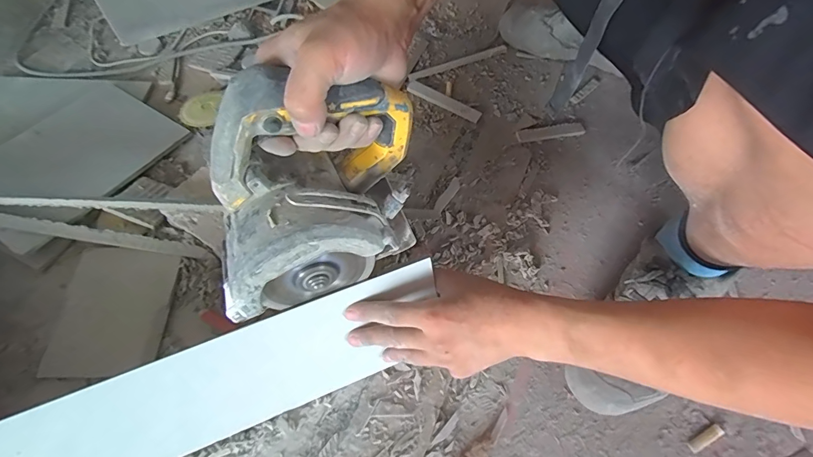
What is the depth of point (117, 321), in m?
0.46
